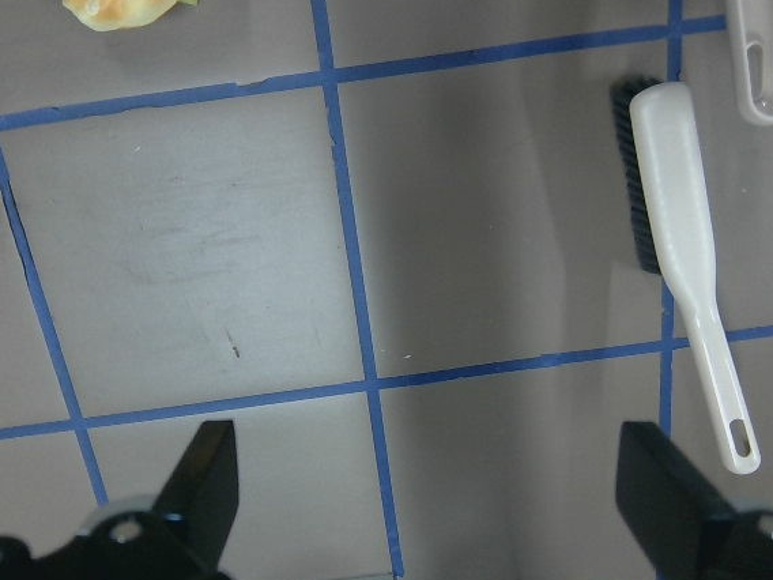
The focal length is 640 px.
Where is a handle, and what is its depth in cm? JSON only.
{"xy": [731, 421], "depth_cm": 44.3}
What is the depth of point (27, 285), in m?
0.475
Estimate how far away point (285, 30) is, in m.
0.428
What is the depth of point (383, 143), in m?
0.454
